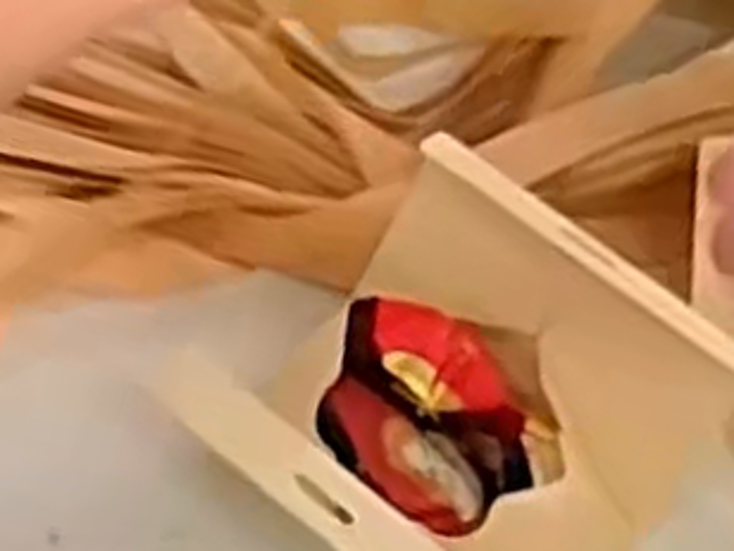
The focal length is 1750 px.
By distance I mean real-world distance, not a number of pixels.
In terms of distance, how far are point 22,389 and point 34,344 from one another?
17mm

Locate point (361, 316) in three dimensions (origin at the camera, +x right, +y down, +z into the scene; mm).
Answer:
(-2, 13, 545)

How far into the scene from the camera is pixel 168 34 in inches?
24.64

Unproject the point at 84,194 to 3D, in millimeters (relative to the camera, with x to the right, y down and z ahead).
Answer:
(-97, -28, 600)

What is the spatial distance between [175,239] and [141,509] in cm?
9.8

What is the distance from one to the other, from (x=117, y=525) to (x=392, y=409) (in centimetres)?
9.7

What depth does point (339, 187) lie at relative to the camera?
61.3 centimetres

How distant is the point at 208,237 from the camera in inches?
24.00

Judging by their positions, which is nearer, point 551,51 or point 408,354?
point 408,354

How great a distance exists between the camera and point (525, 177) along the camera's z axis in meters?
0.595

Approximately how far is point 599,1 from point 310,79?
107 millimetres

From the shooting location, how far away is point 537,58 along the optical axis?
2.141 feet

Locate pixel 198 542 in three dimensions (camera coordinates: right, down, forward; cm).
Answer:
(-5.4, 8.5, 55.6)

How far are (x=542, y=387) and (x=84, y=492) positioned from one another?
0.151 meters

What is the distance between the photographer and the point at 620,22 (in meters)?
0.631

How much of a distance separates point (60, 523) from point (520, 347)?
0.520ft

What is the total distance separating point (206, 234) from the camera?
0.609m

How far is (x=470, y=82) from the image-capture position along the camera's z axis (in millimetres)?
649

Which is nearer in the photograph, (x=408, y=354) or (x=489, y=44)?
(x=408, y=354)

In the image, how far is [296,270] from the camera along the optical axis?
617 mm

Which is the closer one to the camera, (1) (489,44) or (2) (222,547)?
(2) (222,547)
